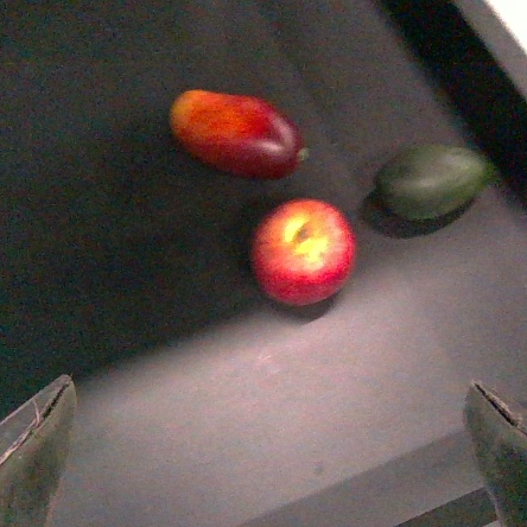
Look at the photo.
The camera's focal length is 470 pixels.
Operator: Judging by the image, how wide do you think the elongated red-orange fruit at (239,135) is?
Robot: approx. 6.8 cm
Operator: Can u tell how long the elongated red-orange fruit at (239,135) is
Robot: approx. 11.8 cm
